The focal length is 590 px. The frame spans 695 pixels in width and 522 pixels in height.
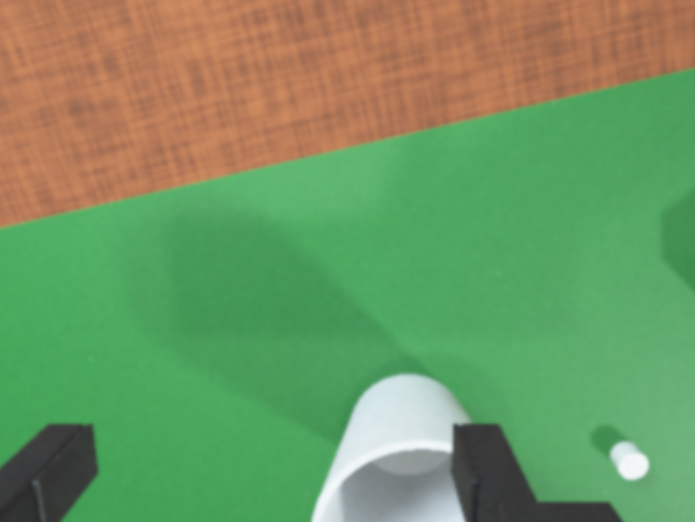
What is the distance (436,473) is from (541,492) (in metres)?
0.061

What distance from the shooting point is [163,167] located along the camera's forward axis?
11.07 inches

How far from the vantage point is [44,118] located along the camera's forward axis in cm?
27.8

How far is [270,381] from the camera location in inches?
11.96

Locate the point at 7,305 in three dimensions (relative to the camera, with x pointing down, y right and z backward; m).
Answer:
(0.023, -0.170, -0.300)

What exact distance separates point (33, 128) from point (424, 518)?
0.259 metres

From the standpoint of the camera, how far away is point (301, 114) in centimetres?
27.3

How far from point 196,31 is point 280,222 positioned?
91mm

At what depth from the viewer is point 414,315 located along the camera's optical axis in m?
0.292

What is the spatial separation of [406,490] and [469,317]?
9.5cm

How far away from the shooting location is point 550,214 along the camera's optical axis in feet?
0.912

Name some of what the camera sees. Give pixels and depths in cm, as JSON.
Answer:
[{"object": "cap", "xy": [630, 461], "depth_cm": 29.3}, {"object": "cup", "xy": [399, 510], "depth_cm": 28.5}]

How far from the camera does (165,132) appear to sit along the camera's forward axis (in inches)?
10.93

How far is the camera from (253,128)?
275 millimetres

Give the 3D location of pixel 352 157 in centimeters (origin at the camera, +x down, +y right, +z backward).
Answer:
(-4.7, 0.3, -27.6)
